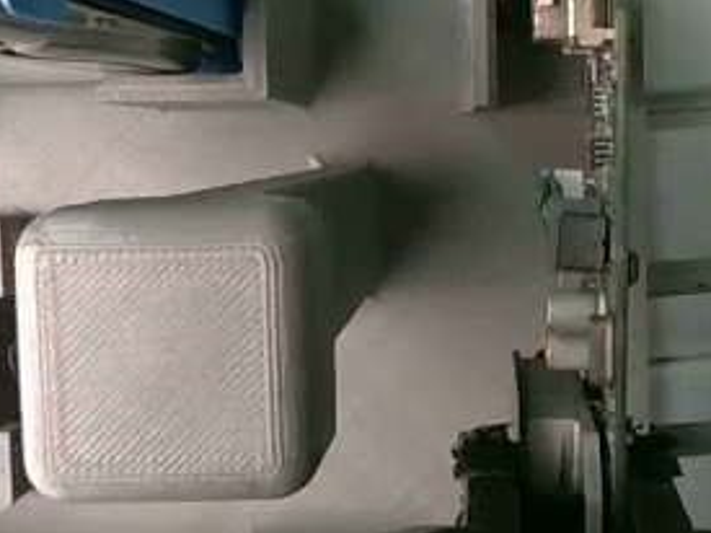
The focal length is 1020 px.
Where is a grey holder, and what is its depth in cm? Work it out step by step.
Location: (182, 319)
Edges: (21, 346), (336, 331)
Apparent span = √((336 − 21)² + (346 − 331)²) = 315 px
True span ≈ 3.0 cm
Depth = focal length × true span ÷ apparent span = 1020 × 3.0 ÷ 315 = 9.7 cm
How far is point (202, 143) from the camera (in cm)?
23.6
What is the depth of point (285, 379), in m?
0.097
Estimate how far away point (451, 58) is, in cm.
23.5
